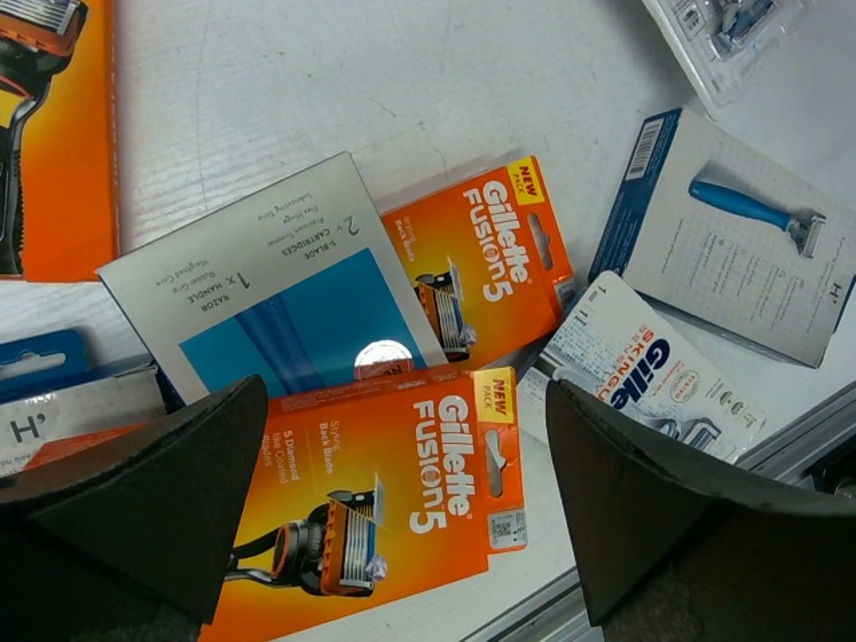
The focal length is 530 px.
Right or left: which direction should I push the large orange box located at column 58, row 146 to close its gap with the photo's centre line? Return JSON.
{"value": "right"}
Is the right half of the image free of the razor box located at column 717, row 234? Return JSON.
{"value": "no"}
